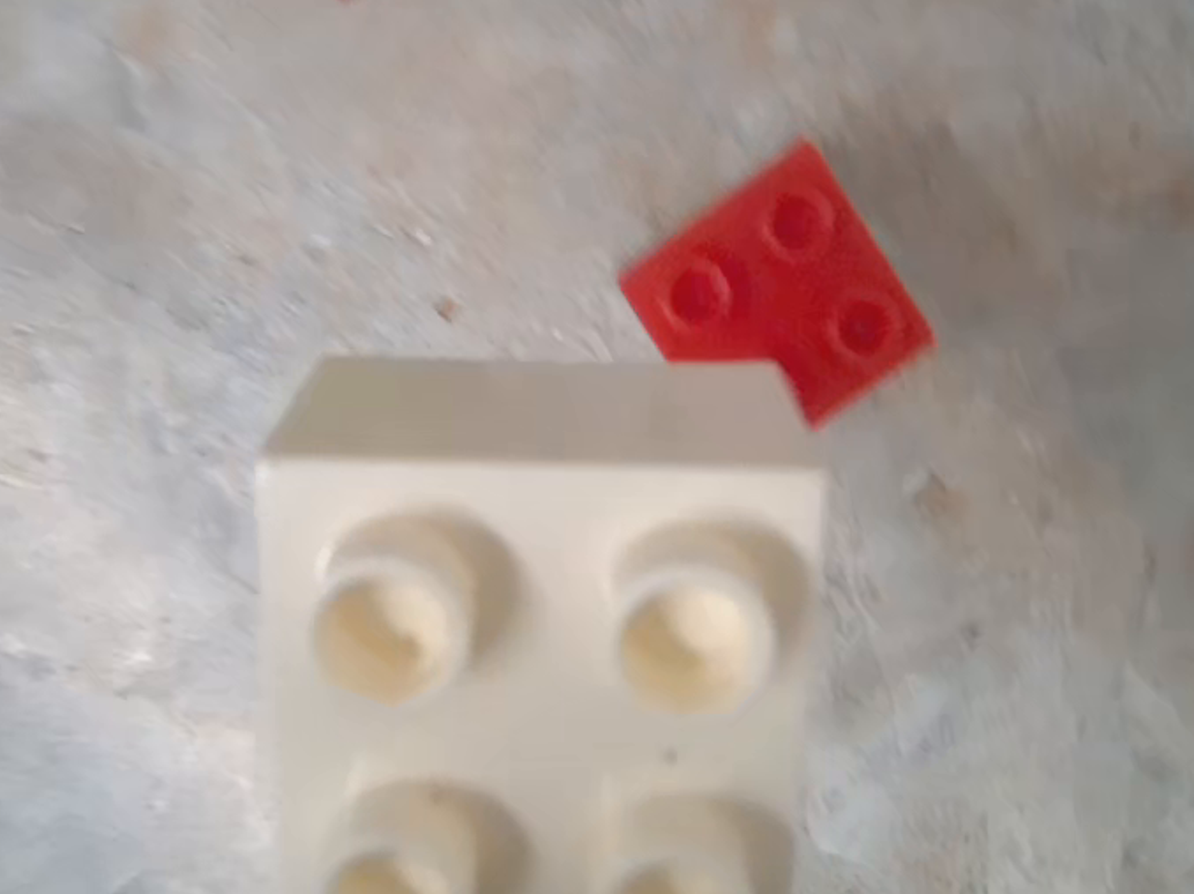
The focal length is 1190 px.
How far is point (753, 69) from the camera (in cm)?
19.7
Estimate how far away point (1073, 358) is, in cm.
19.7
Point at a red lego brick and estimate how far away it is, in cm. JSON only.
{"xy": [769, 281], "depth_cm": 16.0}
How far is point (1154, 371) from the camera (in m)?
0.196
